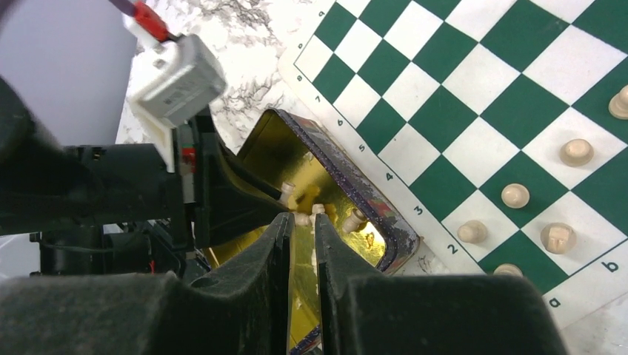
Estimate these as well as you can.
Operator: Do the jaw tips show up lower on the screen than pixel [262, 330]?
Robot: no
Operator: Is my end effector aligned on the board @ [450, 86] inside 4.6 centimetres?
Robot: no
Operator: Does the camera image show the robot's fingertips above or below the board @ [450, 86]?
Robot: below
